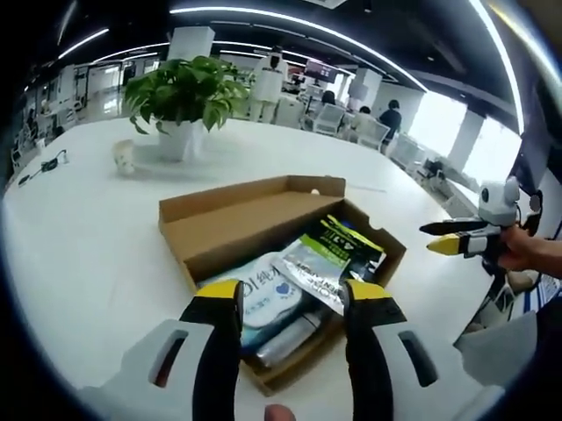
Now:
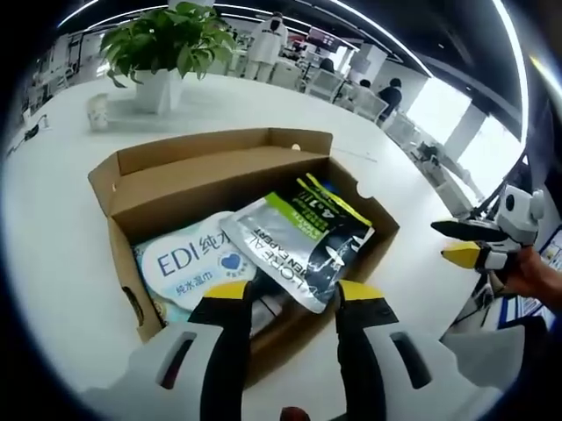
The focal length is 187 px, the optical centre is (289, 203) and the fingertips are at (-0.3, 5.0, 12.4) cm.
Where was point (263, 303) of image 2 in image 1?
[306, 318]
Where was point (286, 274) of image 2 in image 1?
[324, 293]
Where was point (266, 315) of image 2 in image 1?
[309, 328]
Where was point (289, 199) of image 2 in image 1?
[317, 238]
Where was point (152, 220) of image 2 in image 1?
[212, 262]
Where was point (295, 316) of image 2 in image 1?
[331, 326]
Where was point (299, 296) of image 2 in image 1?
[336, 308]
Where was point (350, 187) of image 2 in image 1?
[364, 221]
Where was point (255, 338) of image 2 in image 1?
[299, 348]
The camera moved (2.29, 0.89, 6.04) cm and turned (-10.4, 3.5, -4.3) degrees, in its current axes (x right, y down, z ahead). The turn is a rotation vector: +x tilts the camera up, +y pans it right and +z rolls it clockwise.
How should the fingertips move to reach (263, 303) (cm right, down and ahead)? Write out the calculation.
Match in image 1: (306, 318)
Lens distortion: too large to triangulate
Depth ≈ 16.1 cm
Right of the camera ≈ -2.4 cm
Down from the camera ≈ 9.6 cm
Offset = (right, down, depth) − fingertips = (-2.4, 9.6, 16.1) − (-0.3, 5.0, 12.4) = (-2.1, 4.6, 3.7) cm
Would the fingertips close on that exact spot? no
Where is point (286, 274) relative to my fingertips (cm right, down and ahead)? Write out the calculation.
Match in image 1: (324, 293)
Lens distortion: too large to triangulate
Depth ≈ 14.7 cm
Right of the camera ≈ -0.2 cm
Down from the camera ≈ 5.9 cm
Offset = (right, down, depth) − fingertips = (-0.2, 5.9, 14.7) − (-0.3, 5.0, 12.4) = (0.1, 0.9, 2.3) cm
Would the fingertips close on that exact spot? no
